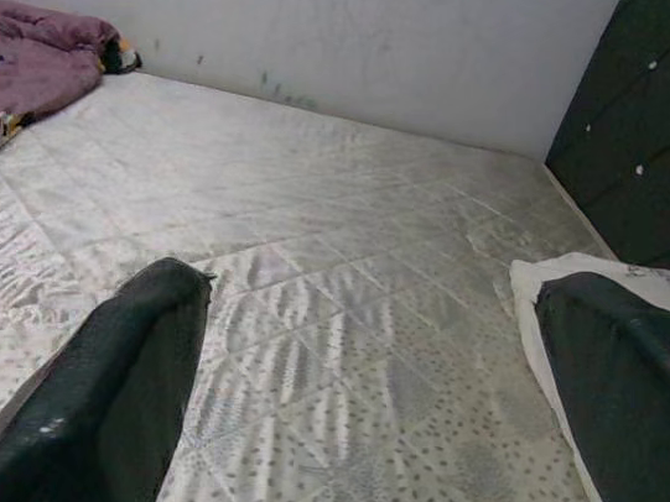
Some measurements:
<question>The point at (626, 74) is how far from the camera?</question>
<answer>112.1 centimetres</answer>
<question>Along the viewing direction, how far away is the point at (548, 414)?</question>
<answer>62.4 centimetres</answer>
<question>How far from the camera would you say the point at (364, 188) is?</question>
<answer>105.7 centimetres</answer>
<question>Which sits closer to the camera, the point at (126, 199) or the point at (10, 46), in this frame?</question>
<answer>The point at (126, 199)</answer>
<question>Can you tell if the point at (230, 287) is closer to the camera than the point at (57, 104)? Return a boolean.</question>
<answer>True</answer>
